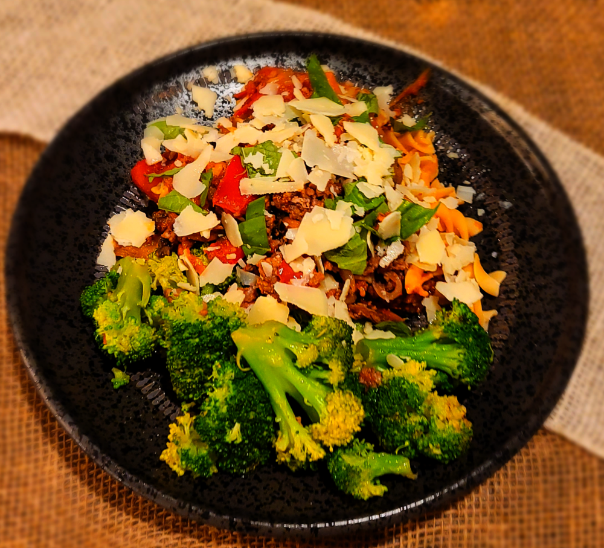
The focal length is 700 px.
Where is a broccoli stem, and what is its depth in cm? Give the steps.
Location: (414, 350)
Edges: (356, 348), (462, 353)
Apparent span = √((462 − 356)² + (353 − 348)²) = 106 px
Actual span ≈ 4.8 cm
Depth = focal length × actual span / apparent span = 700 × 4.8 / 106 = 31.7 cm
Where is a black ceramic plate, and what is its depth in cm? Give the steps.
Location: (146, 409)
Edges: (11, 287), (586, 291)
Apparent span = √((586 − 11)² + (291 − 287)²) = 575 px
Actual span ≈ 28.1 cm
Depth = focal length × actual span / apparent span = 700 × 28.1 / 575 = 34.2 cm
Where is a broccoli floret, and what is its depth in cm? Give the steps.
Location: (301, 388)
Edges: (249, 326), (332, 448)
Apparent span = √((332 − 249)² + (448 − 326)²) = 148 px
Actual span ≈ 6.3 cm
Depth = focal length × actual span / apparent span = 700 × 6.3 / 148 = 29.8 cm
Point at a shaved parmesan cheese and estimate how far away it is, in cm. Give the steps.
Location: (319, 233)
Edges: (284, 252), (351, 217)
Apparent span = √((351 − 284)² + (252 − 217)²) = 76 px
Actual span ≈ 3.5 cm
Depth = focal length × actual span / apparent span = 700 × 3.5 / 76 = 32.2 cm
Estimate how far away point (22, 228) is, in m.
0.335
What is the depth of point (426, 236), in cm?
33.5
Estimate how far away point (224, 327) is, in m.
0.301
